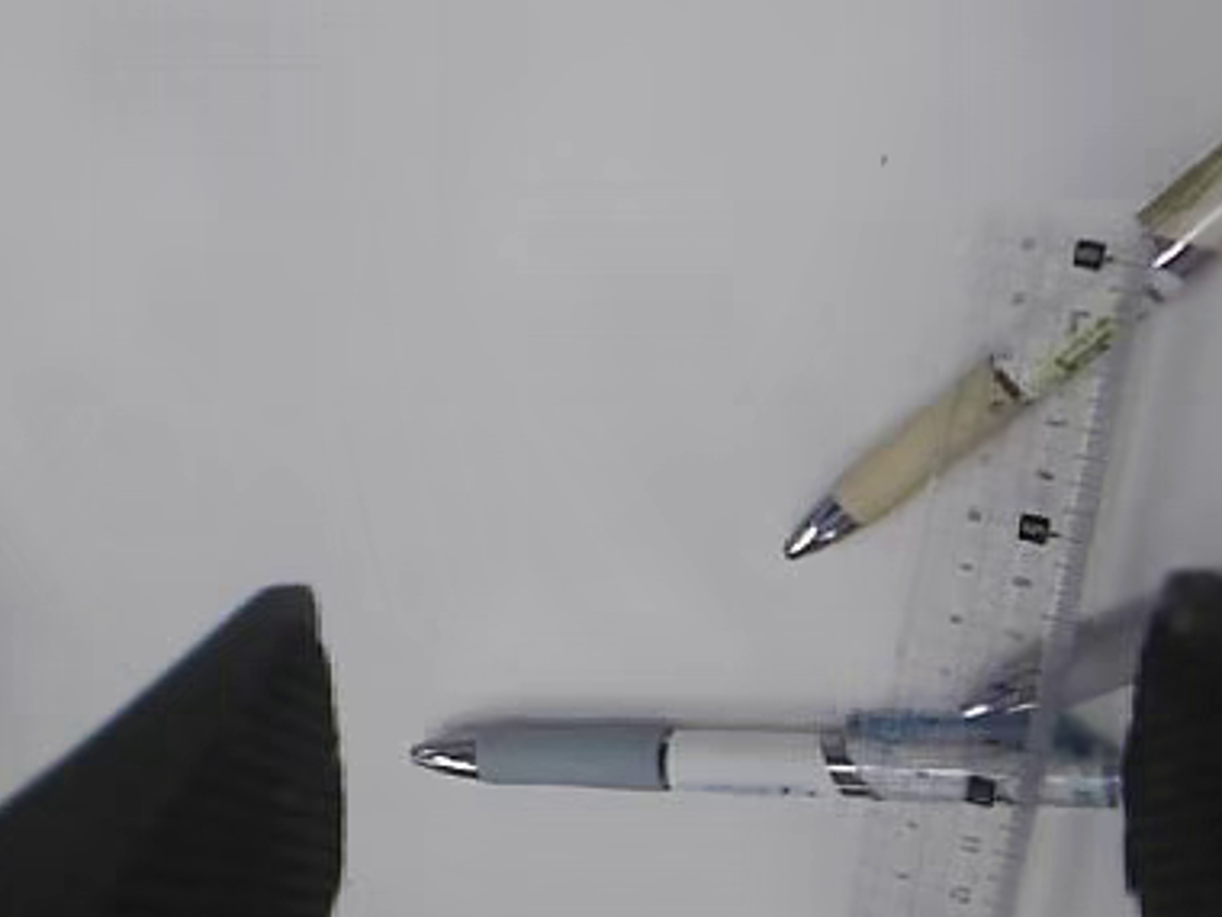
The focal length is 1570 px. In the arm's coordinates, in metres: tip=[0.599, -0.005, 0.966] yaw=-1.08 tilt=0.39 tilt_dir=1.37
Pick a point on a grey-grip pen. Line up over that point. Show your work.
Grey-grip pen: pixel (734, 757)
Where the gripper would land: (995, 273)
Error right in the image ≈ -0.046 m
Error up in the image ≈ -0.097 m
Image right, in the arm's axes = (cos(yaw), sin(yaw)) = (cos(-1.08), sin(-1.08)) = (0.471, -0.882)
Image up, in the arm's axes = (-sin(yaw), cos(yaw)) = (0.882, 0.471)
Move = error right · image right + error up · image up = -0.046 · (0.471, -0.882) + (-0.097) · (0.882, 0.471) = (-0.107, -0.005) m
New position = tip + move = (0.599, -0.005) + (-0.107, -0.005) = (0.492, -0.010) m
Distance to move = √((-0.107)² + (-0.005)²) = 0.107 m
Lined up before moving (within 0.02 m)? 0.107 ≥ 0.02, so no
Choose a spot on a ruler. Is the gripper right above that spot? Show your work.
Ruler: pixel (1008, 680)
Where the gripper would land: (995, 273)
Error right in the image ≈ 0.006 m
Error up in the image ≈ -0.071 m
Image right, in the arm's axes = (cos(yaw), sin(yaw)) = (cos(-1.08), sin(-1.08)) = (0.471, -0.882)
Image up, in the arm's axes = (-sin(yaw), cos(yaw)) = (0.882, 0.471)
Move = error right · image right + error up · image up = 0.006 · (0.471, -0.882) + (-0.071) · (0.882, 0.471) = (-0.060, -0.039) m
New position = tip + move = (0.599, -0.005) + (-0.060, -0.039) = (0.539, -0.044) m
Distance to move = √((-0.060)² + (-0.039)²) = 0.072 m
Lined up (within 0.02 m)? 0.072 ≥ 0.02, so no
